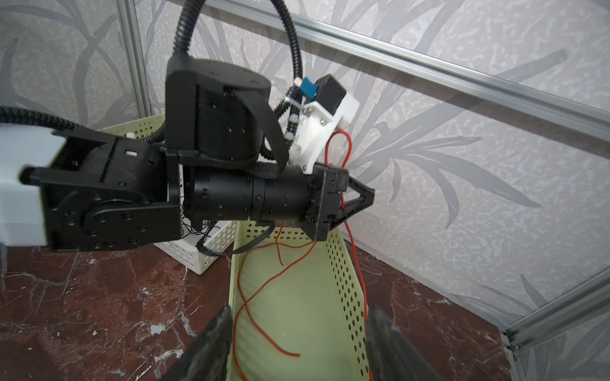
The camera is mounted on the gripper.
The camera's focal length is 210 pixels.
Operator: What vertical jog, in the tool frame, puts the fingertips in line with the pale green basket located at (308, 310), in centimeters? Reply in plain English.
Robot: The TCP, moving up or down in the gripper's frame to center on the pale green basket located at (308, 310), needs to go 27.0 cm down.
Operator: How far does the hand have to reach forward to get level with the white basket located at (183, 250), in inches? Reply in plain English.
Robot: The forward distance from the fingertips along the gripper's axis to the white basket located at (183, 250) is 8.8 in.
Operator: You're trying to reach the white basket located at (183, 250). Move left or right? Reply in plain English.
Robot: Compared with the jaws, the white basket located at (183, 250) is off to the left.
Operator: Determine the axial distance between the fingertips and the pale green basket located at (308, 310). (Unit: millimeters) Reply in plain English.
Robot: The gripper's remaining advance to be level with the pale green basket located at (308, 310) is 198 mm.
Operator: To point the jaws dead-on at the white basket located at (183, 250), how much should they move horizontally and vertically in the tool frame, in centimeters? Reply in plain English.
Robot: To line the gripper up with the white basket located at (183, 250) in its own frame, it should move 19.0 cm left and 16.0 cm down.
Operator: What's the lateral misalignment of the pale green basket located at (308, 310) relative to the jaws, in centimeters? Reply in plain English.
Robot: To be in line with the pale green basket located at (308, 310), the fingertips should slide 2.4 cm right.
